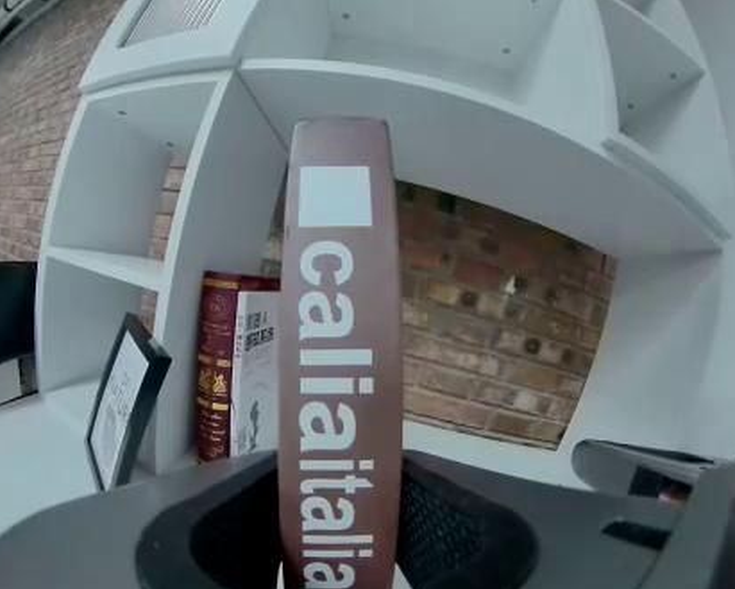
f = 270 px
I'd like the distance from the camera to the spot at (526, 197).
(A) 81.3 cm
(B) 39.9 cm
(C) 166.0 cm
B

Give me the depth of the spot at (480, 495).
(A) 9.6 cm
(B) 16.7 cm
(C) 5.5 cm
(D) 29.1 cm
C

Is the gap between the camera and the spot at (278, 206) smaller than 130 cm?
(A) No
(B) Yes
B

How far does the spot at (487, 142) lie from the point of view of this shot?
(A) 29.4 cm
(B) 46.8 cm
(C) 11.6 cm
(D) 18.5 cm
A

Find the distance between the spot at (481, 435) and the camera.
(A) 31.0 cm
(B) 54.9 cm
(C) 17.4 cm
(D) 97.5 cm
B

which is deeper the spot at (206, 285) or the spot at (408, 136)
(A) the spot at (408, 136)
(B) the spot at (206, 285)
A

What's the as-the-crow-flies distance from the spot at (480, 495) to the spot at (206, 285)?
(A) 32.6 cm
(B) 146.9 cm
(C) 69.2 cm
(D) 312.1 cm
A

